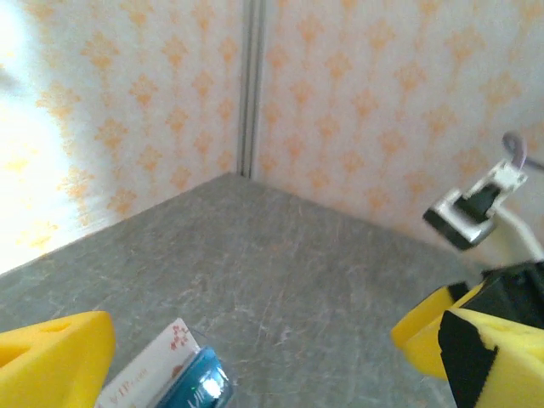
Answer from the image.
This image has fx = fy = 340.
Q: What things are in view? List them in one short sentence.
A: There are yellow gripper fingers, a white item with red print, a shiny blue item, a small device with a cable, a grey surface and patterned walls.
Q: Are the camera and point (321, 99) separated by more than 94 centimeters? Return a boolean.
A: false
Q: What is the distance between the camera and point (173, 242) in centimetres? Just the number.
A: 56.6
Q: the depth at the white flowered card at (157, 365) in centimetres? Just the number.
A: 26.0
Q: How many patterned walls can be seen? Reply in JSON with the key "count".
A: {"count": 2}
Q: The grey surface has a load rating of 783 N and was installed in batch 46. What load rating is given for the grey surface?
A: 783 N
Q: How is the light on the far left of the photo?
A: Very bright and washed out
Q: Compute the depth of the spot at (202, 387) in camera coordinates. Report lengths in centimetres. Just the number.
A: 27.1
